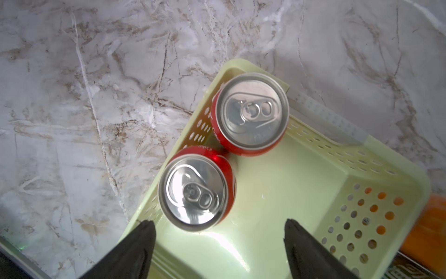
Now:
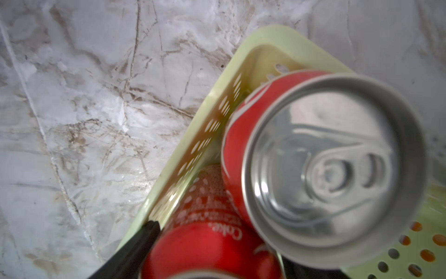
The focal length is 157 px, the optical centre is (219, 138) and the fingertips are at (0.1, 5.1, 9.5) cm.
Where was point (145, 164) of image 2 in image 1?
[165, 150]
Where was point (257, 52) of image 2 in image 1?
[230, 71]
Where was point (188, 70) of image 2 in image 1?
[196, 86]
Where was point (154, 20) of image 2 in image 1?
[175, 57]
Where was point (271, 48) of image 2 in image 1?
[237, 69]
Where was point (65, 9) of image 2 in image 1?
[121, 53]
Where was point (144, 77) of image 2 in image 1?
[167, 92]
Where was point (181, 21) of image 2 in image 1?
[191, 57]
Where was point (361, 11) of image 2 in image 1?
[307, 46]
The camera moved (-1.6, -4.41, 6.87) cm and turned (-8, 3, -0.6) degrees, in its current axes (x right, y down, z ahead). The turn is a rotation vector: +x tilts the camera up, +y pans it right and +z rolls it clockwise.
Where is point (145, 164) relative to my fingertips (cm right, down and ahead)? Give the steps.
Same point in image 1: (165, 150)
Lens distortion: small
With the camera's turn undone = (165, 150) rotated by (8, -3, 0.6) degrees = (156, 127)
Shift in y = 127 - 164 = -37 px
Pixels from centre = 127 - 138 = -11 px
Depth = (focal length × move down - pixels from centre × move ahead) / shift = (157 × (-4.41) - (-11) × 6.87) / (-37) = (-692.37 - (-75.57)) / (-37) = -616.8 / (-37) = 16.7 cm
Right of the camera ≈ -7.9 cm
Down from the camera ≈ 2.6 cm
From the fingertips = (right, down, depth) - fingertips = (-7.9, 2.6, 16.7) - (0.1, 5.1, 9.5) = (-8.0, -2.5, 7.2) cm
Between the fingers? no
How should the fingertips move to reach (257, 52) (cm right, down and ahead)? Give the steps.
Same point in image 1: (230, 71)
Lens distortion: small
With the camera's turn undone = (230, 71) rotated by (8, -3, 0.6) degrees = (223, 44)
Shift in x = 223 - 257 = -34 px
Pixels from centre = 223 - 219 = 4 px
Depth = (focal length × move right - pixels from centre × move ahead) / shift = (157 × (-1.6) - 4 × 6.87) / (-34) = (-251.2 - 27.48) / (-34) = -278.68 / (-34) = 8.2 cm
Right of the camera ≈ 2.0 cm
Down from the camera ≈ -4.2 cm
From the fingertips = (right, down, depth) - fingertips = (2.0, -4.2, 8.2) - (0.1, 5.1, 9.5) = (1.9, -9.3, -1.3) cm
Between the fingers? no
